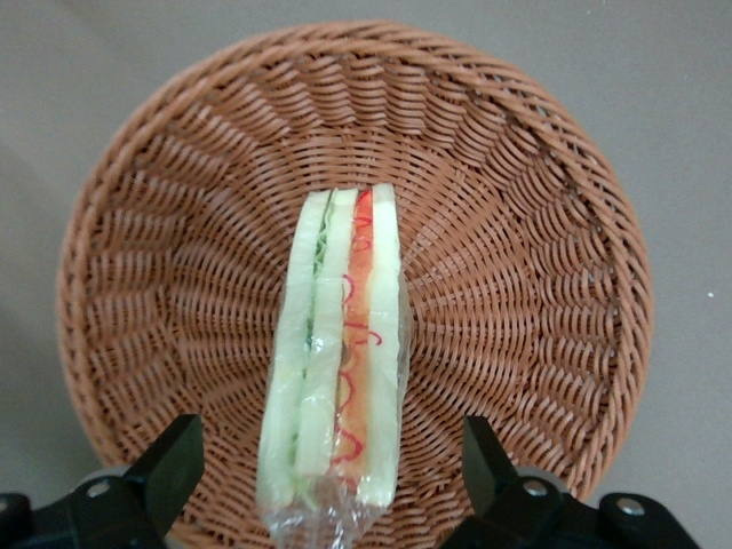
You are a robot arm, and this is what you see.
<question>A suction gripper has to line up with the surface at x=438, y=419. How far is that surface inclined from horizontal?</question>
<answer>3 deg</answer>
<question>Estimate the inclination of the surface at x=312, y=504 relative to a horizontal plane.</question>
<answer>14 deg</answer>
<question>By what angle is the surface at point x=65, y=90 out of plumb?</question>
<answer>90 deg</answer>
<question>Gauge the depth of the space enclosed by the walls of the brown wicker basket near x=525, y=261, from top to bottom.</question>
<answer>4.4 cm</answer>
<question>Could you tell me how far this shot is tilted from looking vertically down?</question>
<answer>8 deg</answer>
